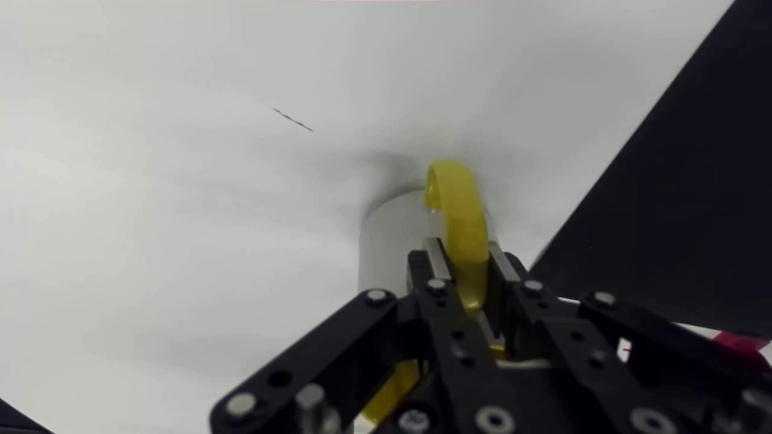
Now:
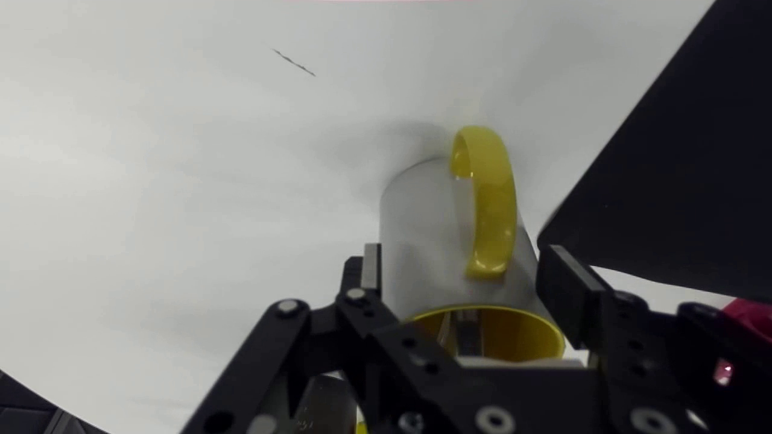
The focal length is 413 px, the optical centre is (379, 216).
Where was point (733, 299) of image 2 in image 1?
[719, 332]
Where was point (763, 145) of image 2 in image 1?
[736, 193]
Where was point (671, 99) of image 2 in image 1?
[647, 153]
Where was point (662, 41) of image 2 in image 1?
[636, 103]
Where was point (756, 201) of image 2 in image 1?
[733, 243]
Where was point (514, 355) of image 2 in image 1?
hidden
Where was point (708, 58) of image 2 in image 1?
[680, 117]
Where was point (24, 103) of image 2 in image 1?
[37, 155]
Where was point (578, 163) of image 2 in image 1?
[562, 208]
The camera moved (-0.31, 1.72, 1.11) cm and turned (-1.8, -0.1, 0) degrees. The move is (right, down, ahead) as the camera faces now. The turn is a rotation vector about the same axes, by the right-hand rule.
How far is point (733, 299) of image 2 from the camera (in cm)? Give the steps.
Match in image 1: (719, 332)
Lens distortion: small
Without the rotation = (719, 332) rotated by (1.8, 0.1, 0) degrees = (717, 318)
Shift in y = 318 − 299 = 19 px
Pixels from centre = 318 − 216 = 102 px
Depth = (focal length × move down − pixels from centre × move ahead) / shift = (413 × 1.72 − 102 × 1.11) / 19 = (710.36 − 113.22) / 19 = 597.14 / 19 = 31.4 cm
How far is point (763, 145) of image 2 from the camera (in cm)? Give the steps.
Match in image 1: (736, 193)
Lens distortion: small
Without the rotation = (736, 193) rotated by (1.8, 0.1, 0) degrees = (738, 180)
Shift in y = 180 − 145 = 35 px
Pixels from centre = 180 − 216 = -36 px
Depth = (focal length × move down − pixels from centre × move ahead) / shift = (413 × 1.72 − (-36) × 1.11) / 35 = (710.36 − (-39.96)) / 35 = 750.32 / 35 = 21.4 cm
